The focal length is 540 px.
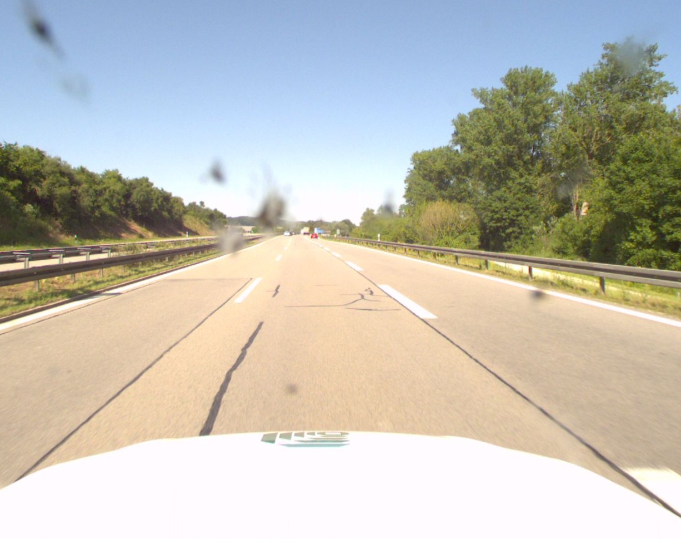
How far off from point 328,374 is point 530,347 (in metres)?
2.87

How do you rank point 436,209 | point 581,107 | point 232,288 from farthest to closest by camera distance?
point 581,107, point 436,209, point 232,288

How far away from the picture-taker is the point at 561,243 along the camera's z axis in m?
65.9

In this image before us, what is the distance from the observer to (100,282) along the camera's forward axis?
47.9 ft

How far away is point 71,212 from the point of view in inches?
2187

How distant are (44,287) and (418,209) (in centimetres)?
6359

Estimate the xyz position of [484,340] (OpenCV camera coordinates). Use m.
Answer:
(1.92, 0.94, 7.68)

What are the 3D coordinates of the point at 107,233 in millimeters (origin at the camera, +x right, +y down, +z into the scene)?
(-30950, -4762, 68411)

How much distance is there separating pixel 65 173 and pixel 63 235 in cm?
1018

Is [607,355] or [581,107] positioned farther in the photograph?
[581,107]

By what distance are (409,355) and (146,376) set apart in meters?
3.09

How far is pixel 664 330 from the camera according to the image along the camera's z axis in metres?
8.60

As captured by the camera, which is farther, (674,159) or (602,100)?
(602,100)

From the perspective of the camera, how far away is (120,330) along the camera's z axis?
335 inches

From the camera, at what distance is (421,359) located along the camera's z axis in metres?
6.56

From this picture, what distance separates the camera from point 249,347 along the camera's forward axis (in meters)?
7.16

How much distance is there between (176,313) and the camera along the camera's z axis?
10103 millimetres

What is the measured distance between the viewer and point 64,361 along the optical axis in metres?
6.45

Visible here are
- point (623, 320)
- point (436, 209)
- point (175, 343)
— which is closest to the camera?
point (175, 343)

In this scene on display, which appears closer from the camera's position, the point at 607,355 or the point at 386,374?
the point at 386,374

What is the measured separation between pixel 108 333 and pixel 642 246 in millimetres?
39810

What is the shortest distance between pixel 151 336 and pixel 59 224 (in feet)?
180

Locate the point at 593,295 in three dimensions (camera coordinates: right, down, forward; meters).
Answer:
(5.72, 0.54, 12.98)
